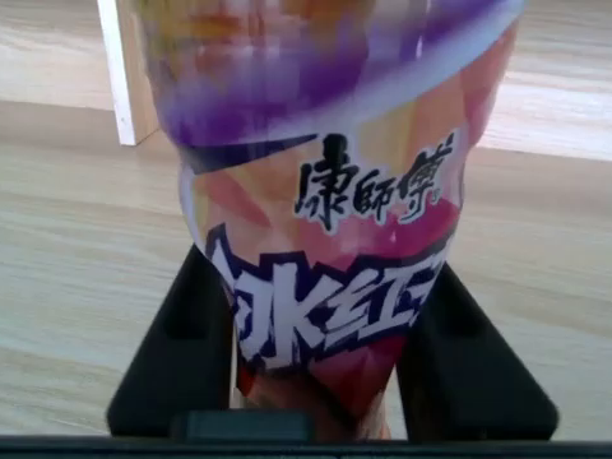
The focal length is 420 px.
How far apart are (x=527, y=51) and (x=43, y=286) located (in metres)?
0.449

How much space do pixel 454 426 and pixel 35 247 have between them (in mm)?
293

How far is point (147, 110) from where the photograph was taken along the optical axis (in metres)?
0.445

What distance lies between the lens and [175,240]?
0.957ft

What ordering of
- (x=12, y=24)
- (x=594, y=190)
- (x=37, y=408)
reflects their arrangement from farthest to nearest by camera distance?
(x=12, y=24) > (x=594, y=190) > (x=37, y=408)

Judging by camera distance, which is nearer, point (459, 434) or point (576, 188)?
point (459, 434)

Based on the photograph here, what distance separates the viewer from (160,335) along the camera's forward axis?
0.080 meters

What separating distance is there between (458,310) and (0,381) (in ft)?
0.687

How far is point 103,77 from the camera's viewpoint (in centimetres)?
50.4

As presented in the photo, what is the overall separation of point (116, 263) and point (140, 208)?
0.071m

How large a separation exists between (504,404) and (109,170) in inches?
15.20

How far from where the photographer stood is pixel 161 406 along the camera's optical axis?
0.220ft

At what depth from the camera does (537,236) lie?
1.082 feet

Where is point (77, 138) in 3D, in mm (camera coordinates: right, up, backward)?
(-252, 100, -442)

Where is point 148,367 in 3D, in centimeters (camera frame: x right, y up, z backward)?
(-2.9, -2.5, -7.3)

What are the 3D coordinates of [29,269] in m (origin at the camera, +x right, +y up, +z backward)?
(-0.177, -0.026, -0.255)

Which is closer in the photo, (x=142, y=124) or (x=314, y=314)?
(x=314, y=314)

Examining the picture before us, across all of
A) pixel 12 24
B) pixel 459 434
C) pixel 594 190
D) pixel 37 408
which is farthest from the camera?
pixel 12 24

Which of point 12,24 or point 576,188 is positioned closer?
point 576,188

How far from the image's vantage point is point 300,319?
0.256 ft

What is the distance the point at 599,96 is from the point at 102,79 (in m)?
0.543

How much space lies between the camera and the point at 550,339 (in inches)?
9.64

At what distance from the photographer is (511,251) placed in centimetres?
31.2
